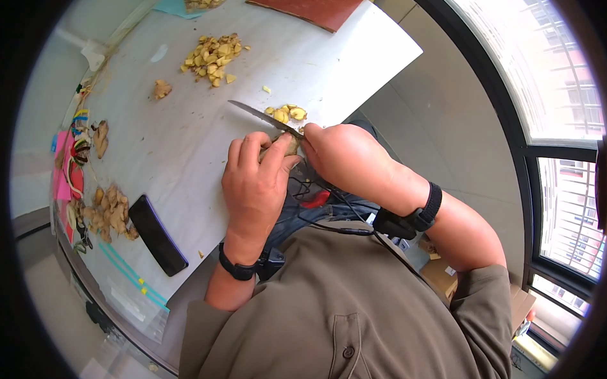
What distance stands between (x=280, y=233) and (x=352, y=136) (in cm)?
35.2

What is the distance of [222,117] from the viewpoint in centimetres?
28.9

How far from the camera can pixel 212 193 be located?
0.303 meters

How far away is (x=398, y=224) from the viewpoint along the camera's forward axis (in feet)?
0.823

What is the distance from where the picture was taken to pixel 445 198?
0.209m

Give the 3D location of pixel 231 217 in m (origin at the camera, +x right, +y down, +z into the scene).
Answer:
(-0.101, 0.040, 0.265)

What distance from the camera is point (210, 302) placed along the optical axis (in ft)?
0.977

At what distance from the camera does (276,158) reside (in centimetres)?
23.8

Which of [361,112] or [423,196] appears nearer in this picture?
[423,196]

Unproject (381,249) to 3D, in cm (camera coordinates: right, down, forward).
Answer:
(13.0, 10.2, 30.2)

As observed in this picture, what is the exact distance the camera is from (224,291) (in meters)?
0.294

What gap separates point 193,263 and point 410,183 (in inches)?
15.18

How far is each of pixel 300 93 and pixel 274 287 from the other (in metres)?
0.311

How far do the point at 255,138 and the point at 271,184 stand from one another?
0.199 feet

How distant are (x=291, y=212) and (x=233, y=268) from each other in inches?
11.12

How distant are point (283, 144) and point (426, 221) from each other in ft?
0.681

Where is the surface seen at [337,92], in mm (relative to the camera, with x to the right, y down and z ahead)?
(57, -162, 299)

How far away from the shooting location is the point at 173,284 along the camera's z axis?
317mm

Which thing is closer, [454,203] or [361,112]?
[454,203]

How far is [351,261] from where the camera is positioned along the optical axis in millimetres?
274
